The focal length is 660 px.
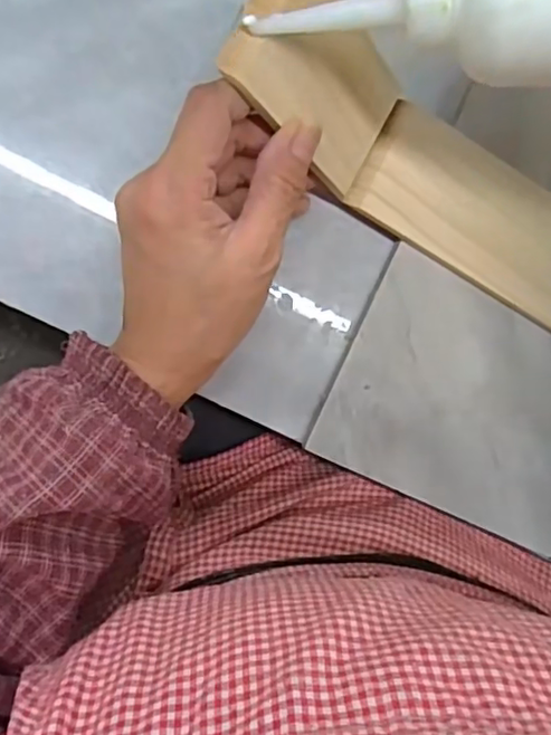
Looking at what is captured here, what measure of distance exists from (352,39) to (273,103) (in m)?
0.047

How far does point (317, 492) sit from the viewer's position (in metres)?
0.370

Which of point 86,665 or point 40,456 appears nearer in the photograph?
point 86,665

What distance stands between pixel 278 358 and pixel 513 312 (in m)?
0.122

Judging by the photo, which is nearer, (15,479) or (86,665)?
(86,665)

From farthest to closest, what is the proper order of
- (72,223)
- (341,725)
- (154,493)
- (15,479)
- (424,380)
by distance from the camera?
1. (424,380)
2. (72,223)
3. (154,493)
4. (15,479)
5. (341,725)

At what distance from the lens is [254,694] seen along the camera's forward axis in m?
0.186

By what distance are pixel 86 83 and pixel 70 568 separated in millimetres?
213

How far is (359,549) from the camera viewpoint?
35.0 centimetres

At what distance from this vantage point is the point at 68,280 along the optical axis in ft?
0.992

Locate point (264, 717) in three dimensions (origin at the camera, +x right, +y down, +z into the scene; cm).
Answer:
(-0.3, 9.4, 17.7)

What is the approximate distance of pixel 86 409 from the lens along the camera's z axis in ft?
0.811

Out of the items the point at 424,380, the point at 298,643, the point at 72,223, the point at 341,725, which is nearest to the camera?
the point at 341,725

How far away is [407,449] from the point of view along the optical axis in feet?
1.099

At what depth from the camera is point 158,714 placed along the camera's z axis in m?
0.183

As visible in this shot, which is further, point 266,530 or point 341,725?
point 266,530

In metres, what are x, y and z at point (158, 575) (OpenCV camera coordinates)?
(-0.059, 0.105, 0.331)

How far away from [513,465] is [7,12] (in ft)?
1.069

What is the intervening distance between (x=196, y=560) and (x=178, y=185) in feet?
0.624

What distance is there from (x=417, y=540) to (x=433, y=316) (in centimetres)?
12.4

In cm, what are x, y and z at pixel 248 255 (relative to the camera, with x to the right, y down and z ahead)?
(-1.1, -4.4, 25.5)

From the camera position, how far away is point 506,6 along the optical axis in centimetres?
19.9

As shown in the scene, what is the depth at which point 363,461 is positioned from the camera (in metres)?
0.330
